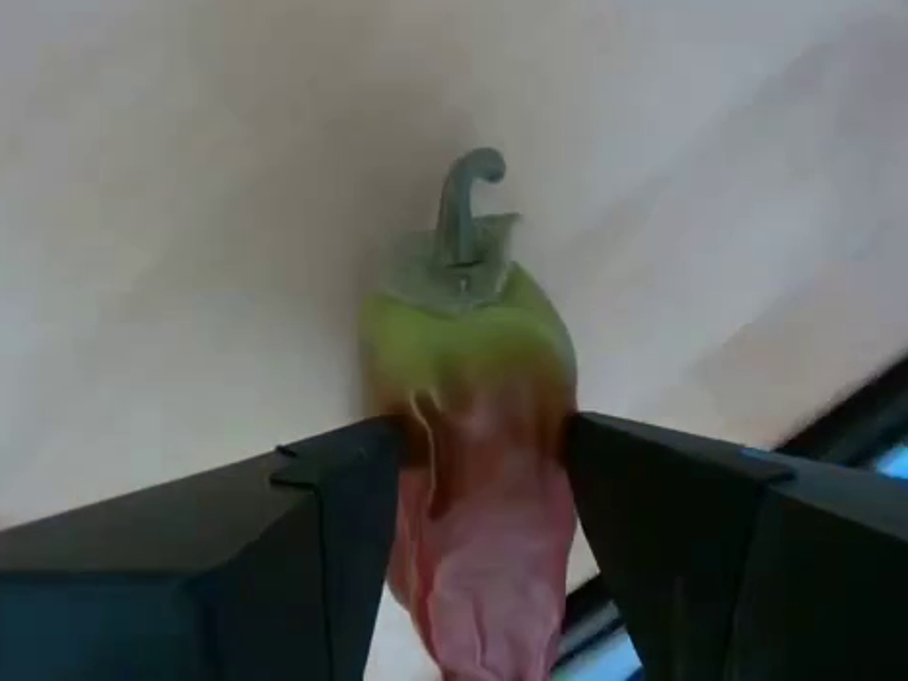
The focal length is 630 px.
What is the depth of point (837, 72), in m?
0.115
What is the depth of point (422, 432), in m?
0.110
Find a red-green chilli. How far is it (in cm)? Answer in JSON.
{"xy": [469, 448], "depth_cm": 11.0}
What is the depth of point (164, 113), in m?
0.092
